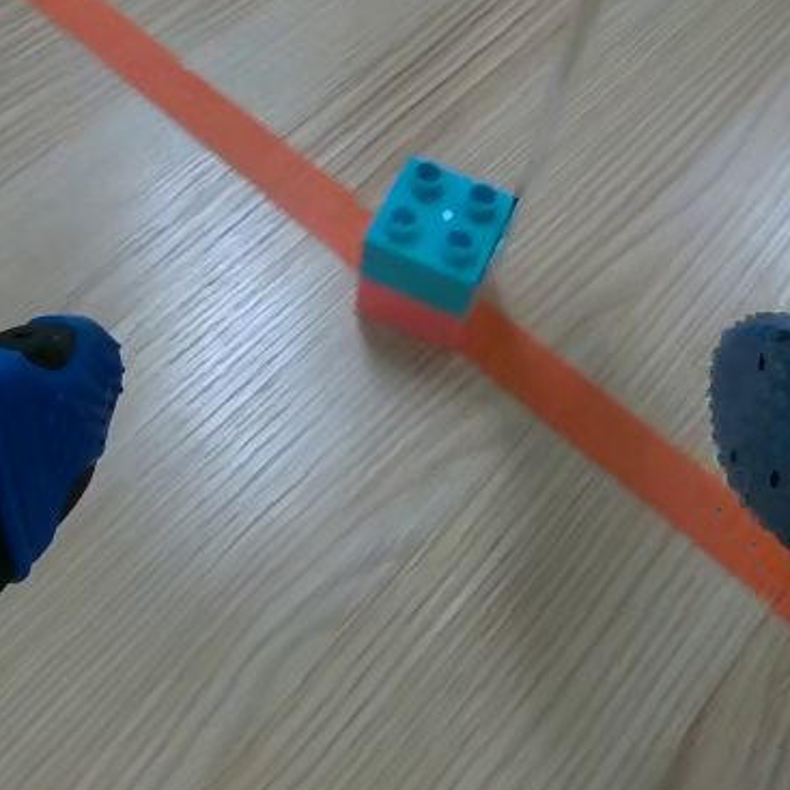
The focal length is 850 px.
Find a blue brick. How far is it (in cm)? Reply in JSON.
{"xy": [440, 224], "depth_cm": 22.4}
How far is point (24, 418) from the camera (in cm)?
9.5
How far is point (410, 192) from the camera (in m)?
0.228
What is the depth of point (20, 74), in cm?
29.6
